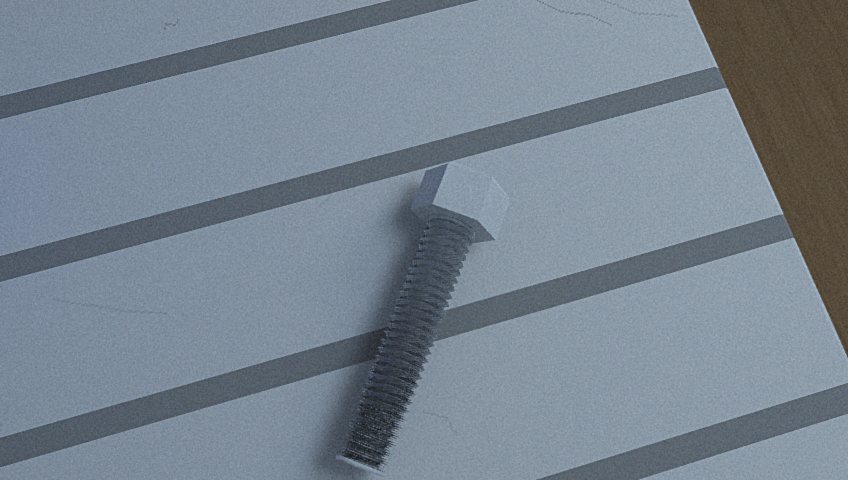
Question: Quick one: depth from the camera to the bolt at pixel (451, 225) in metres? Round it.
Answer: 0.24 metres.

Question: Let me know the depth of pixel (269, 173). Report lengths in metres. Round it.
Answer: 0.27 metres.

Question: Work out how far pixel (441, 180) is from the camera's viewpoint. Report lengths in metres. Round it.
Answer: 0.24 metres.

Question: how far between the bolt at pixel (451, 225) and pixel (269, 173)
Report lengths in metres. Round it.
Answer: 0.07 metres.

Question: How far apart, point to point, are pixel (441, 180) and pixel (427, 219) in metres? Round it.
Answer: 0.02 metres.

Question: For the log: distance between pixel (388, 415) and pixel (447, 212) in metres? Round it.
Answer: 0.06 metres.

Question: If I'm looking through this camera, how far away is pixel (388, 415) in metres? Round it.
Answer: 0.23 metres.

